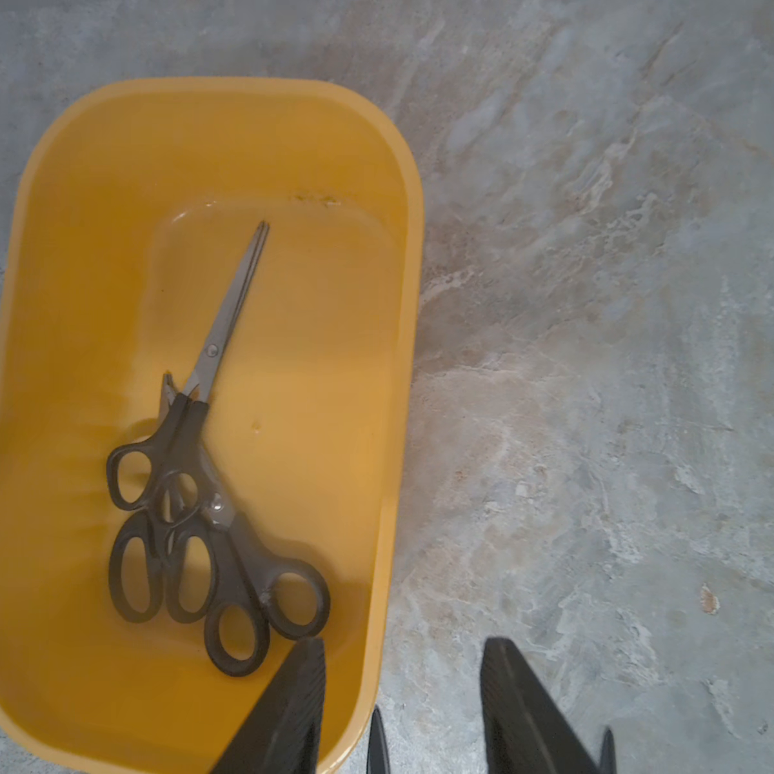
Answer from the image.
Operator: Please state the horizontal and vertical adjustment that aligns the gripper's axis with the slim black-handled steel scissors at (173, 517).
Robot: 123mm to the left, 63mm down
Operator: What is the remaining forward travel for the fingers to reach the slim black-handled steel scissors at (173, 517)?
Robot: Approximately 119mm
